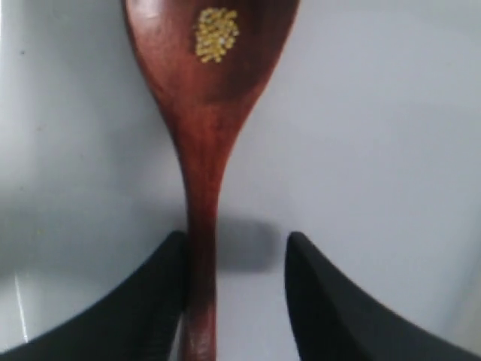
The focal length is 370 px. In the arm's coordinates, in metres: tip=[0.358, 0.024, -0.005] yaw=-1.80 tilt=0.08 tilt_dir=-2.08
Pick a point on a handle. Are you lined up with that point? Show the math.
Handle: pixel (201, 226)
Where the gripper would land: (236, 251)
Offset right in the picture ≈ -0.012 m
Offset up in the picture ≈ 0.020 m
Picture right, in the arm's axes = (cos(yaw), sin(yaw)) = (cos(-1.80), sin(-1.80)) = (-0.227, -0.974)
Picture up, in the arm's axes = (-sin(yaw), cos(yaw)) = (0.974, -0.227)
Move = offset right × picture right + offset up × picture up = -0.012 × (-0.227, -0.974) + 0.020 × (0.974, -0.227) = (0.022, 0.007) m
Goal = tip + move = (0.358, 0.024) + (0.022, 0.007) = (0.380, 0.031) m
Length of the move = √(0.022² + 0.007²) = 0.023 m
Lined up (within 0.02 m)? 0.023 ≥ 0.02, so no
